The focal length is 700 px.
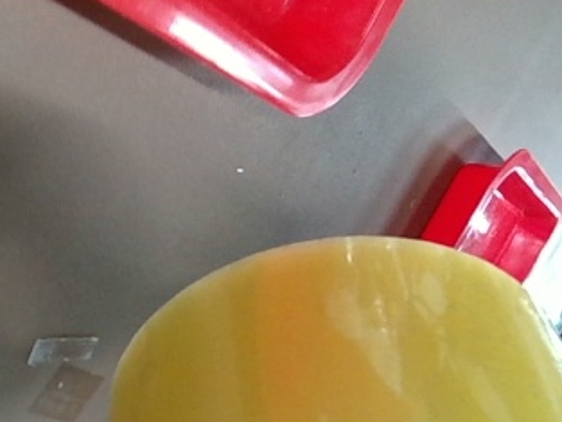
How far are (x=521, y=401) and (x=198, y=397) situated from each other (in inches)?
1.98

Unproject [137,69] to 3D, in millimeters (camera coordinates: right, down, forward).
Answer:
(-46, -45, 220)

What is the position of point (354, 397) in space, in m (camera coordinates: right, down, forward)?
(0.011, 0.028, 0.104)

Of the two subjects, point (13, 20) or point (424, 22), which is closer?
point (13, 20)

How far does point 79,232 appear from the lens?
0.232 m

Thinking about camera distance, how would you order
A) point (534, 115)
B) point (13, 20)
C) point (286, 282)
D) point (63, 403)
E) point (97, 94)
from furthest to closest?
1. point (534, 115)
2. point (63, 403)
3. point (97, 94)
4. point (13, 20)
5. point (286, 282)

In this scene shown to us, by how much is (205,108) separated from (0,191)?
8.7 centimetres

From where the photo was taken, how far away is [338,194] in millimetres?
379

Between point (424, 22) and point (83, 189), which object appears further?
point (424, 22)

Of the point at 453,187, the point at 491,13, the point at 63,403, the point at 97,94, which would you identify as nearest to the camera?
the point at 97,94

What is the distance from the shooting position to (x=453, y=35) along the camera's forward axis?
394mm

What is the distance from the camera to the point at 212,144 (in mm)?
270

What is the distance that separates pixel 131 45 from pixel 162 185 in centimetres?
6.0

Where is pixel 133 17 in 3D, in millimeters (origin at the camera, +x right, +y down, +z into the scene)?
(-36, -46, 168)

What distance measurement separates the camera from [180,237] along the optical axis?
28.0 centimetres

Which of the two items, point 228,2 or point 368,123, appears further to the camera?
point 368,123

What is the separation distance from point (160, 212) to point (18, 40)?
0.320 ft

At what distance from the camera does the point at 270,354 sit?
0.113 metres

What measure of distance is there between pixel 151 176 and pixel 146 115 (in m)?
0.026

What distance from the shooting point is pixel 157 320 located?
0.139 meters

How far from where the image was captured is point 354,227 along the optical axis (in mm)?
419

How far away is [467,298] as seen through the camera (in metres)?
0.123

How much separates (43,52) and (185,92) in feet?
0.210
